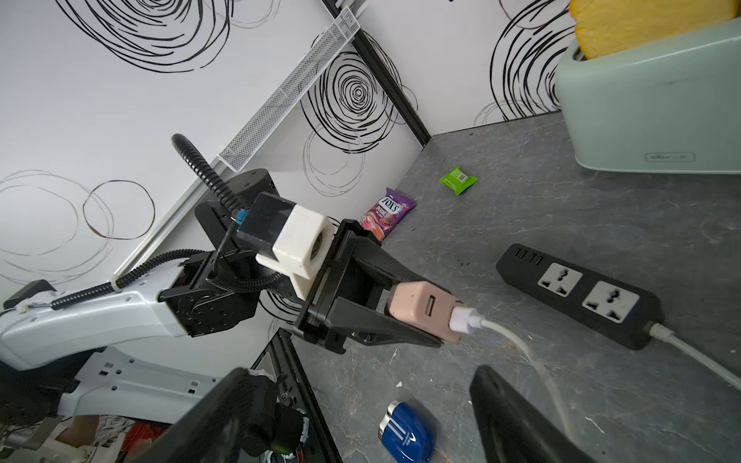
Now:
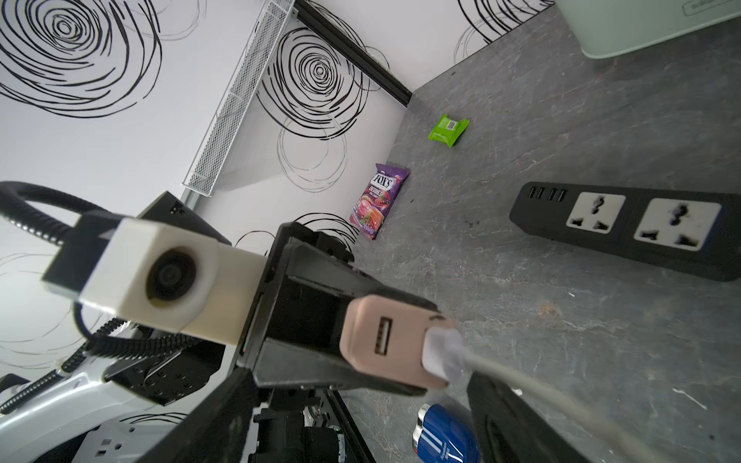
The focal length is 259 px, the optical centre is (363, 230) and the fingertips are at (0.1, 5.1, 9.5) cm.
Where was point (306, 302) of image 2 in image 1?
[357, 279]
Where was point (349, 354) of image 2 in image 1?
[410, 312]
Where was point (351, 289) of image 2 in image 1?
[400, 276]
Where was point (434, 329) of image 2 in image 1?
[458, 307]
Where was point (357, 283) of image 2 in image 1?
[406, 273]
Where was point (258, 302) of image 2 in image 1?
[325, 272]
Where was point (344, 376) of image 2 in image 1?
[394, 328]
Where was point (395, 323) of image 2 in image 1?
[436, 299]
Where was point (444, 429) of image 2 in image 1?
[408, 422]
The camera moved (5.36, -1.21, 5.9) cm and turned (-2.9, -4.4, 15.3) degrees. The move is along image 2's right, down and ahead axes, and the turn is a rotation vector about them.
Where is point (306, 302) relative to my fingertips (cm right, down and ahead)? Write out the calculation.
Match in image 1: (357, 279)
Lens distortion: small
With the camera's turn undone = (357, 279) rotated by (2.9, 4.4, -15.3) degrees = (388, 263)
Disparity in x = 388 - 306 = 82 px
Pixels from centre = 388 - 363 = 25 px
Depth = (focal length * move right - pixels from centre * move ahead) / disparity = (259 * 5.36 - 25 * 5.9) / 82 = (1388.24 - 147.5) / 82 = 1240.74 / 82 = 15.1 cm
Right of the camera: about -3.3 cm
Down from the camera: about 3.9 cm
From the fingertips = (right, down, depth) - fingertips = (-3.3, 3.9, 15.1) - (0.1, 5.1, 9.5) = (-3.4, -1.2, 5.6) cm
Between the fingers? no
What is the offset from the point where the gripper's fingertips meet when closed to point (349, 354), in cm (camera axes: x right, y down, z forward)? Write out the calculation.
Match in image 1: (410, 312)
Lens distortion: small
With the camera's turn undone = (410, 312) rotated by (2.9, 4.4, -15.3) degrees = (448, 281)
Disparity in x = 448 - 349 = 99 px
Pixels from centre = 448 - 363 = 85 px
Depth = (focal length * move right - pixels from centre * move ahead) / disparity = (259 * 5.36 - 85 * 5.9) / 99 = (1388.24 - 501.5) / 99 = 886.74 / 99 = 9.0 cm
Right of the camera: about -0.5 cm
Down from the camera: about 4.0 cm
From the fingertips = (right, down, depth) - fingertips = (-0.5, 4.0, 9.0) - (0.1, 5.1, 9.5) = (-0.6, -1.1, -0.5) cm
Between the fingers? maybe
